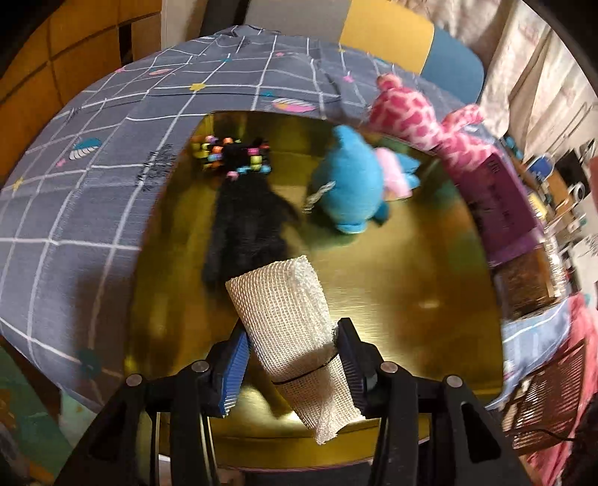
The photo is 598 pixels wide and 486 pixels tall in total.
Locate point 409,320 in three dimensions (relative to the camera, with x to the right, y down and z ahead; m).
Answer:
(0.103, 0.053, 0.181)

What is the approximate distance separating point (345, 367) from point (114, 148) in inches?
13.09

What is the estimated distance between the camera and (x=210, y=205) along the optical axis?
0.625 ft

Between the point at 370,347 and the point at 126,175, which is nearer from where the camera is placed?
the point at 370,347

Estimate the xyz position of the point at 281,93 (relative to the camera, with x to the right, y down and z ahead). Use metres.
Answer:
(-0.019, -0.273, 0.302)

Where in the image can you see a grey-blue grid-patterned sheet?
(93, 168)

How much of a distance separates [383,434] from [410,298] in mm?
167

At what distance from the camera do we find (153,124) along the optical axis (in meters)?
0.228

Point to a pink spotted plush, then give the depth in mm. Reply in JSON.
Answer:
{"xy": [422, 116], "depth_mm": 199}

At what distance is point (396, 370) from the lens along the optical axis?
7.2cm

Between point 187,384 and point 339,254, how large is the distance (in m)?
0.158

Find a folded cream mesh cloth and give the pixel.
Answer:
[287,318]

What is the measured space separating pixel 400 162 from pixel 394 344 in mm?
189

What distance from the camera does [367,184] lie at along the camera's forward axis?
166 mm

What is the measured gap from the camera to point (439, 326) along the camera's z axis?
7.23 inches

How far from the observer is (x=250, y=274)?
0.109 metres

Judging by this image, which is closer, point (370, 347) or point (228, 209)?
point (370, 347)

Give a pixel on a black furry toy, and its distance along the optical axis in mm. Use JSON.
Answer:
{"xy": [246, 217], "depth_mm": 151}

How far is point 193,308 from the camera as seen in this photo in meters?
0.150

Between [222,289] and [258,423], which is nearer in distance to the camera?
[258,423]

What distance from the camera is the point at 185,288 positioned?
15.4 centimetres

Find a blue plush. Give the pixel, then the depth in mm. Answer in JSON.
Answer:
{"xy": [351, 183], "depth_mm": 162}

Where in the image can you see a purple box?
[501,202]
